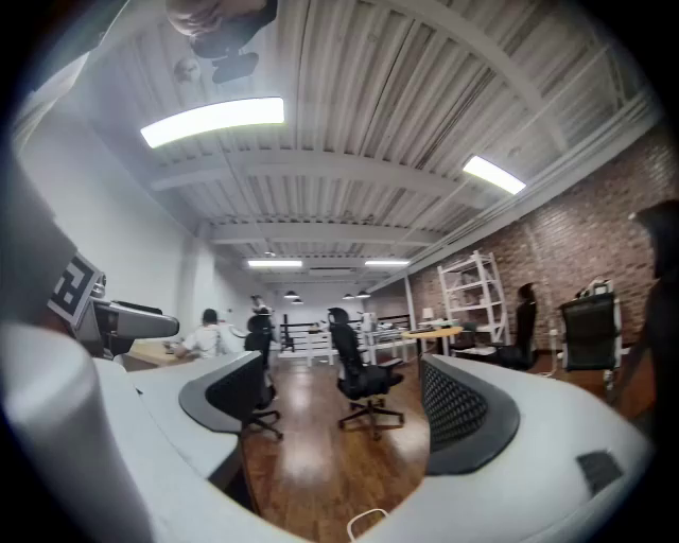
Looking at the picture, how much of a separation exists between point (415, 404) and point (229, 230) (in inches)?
141.21

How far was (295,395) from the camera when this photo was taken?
1.662 meters

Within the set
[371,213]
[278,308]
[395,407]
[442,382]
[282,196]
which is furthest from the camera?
[278,308]

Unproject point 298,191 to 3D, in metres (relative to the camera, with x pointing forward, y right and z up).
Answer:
(1.980, -0.566, 1.089)

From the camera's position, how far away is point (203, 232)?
2249 millimetres

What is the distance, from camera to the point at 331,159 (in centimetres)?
152.3

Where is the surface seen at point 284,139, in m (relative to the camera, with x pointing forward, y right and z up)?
(1.331, -0.580, 1.379)

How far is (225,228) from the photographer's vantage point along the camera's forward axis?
2480 millimetres

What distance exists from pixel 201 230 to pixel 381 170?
295.8 centimetres

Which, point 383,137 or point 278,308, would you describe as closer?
point 383,137

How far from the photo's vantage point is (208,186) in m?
1.635

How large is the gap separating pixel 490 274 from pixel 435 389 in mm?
2778

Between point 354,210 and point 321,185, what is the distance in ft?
2.243

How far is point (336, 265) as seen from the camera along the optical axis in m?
3.894

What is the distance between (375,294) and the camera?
15.306 feet

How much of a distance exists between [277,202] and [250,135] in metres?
1.007

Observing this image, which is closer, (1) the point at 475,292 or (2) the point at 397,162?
(2) the point at 397,162

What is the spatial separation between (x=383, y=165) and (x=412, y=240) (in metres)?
1.637

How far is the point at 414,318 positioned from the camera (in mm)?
3657

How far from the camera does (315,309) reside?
4194 mm

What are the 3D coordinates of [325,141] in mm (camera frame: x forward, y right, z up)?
(1371, -161, 1341)

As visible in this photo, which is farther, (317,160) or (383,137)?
(317,160)

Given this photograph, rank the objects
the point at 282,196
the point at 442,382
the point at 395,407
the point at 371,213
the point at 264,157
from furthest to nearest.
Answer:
the point at 371,213 → the point at 282,196 → the point at 264,157 → the point at 395,407 → the point at 442,382
